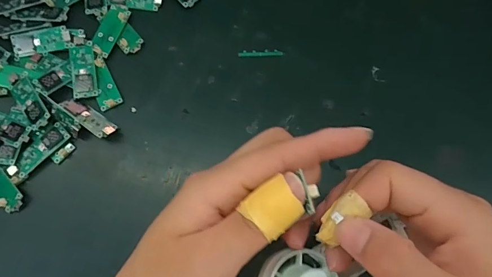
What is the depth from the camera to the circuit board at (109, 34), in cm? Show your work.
Edge pixels: (124, 6), (99, 49)
Physical size across the view ≈ 4.3 cm
Size in pixels = √((124 - 99)² + (49 - 6)²) = 50 px
Focal length ≈ 360 px
Depth = focal length × physical size / size in pixels = 360 × 4.3 / 50 = 31.0 cm
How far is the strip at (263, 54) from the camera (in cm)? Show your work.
Edge pixels: (237, 54), (283, 52)
Physical size across the view ≈ 3.9 cm
Size in pixels = √((283 - 237)² + (54 - 52)²) = 46 px
Depth = focal length × physical size / size in pixels = 360 × 3.9 / 46 = 30.5 cm
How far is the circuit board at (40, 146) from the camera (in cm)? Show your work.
Edge pixels: (18, 175), (68, 132)
Physical size across the view ≈ 5.2 cm
Size in pixels = √((68 - 18)² + (175 - 132)²) = 66 px
Depth = focal length × physical size / size in pixels = 360 × 5.2 / 66 = 28.4 cm
